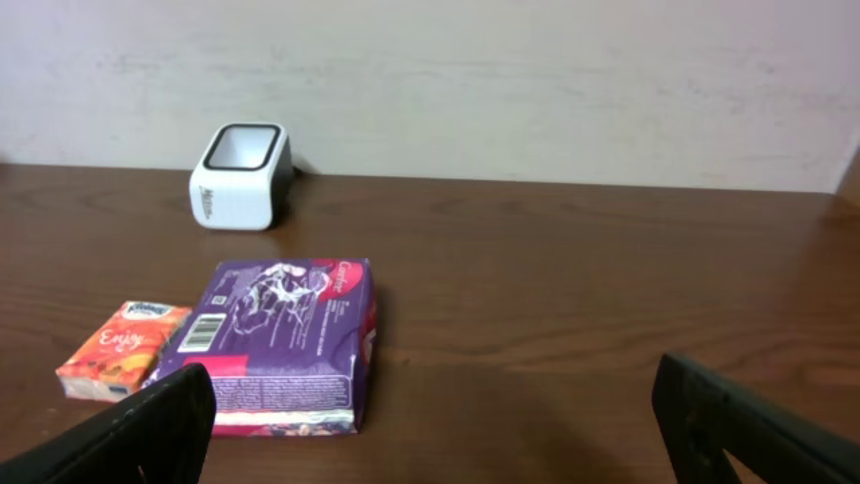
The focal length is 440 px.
Along the direction of approach, how far does the barcode at pixel (198, 340) lie ahead of the tips in mm? Just the number. 137
Along the direction of approach, how far does the packet at pixel (102, 374) lie ahead of the tips in mm? Just the number. 136
Does the packet at pixel (102, 374) lie on the left-hand or right-hand side of the gripper? left
Left/right offset of the barcode at pixel (198, 340) with respect to the end effector in mm? left 137
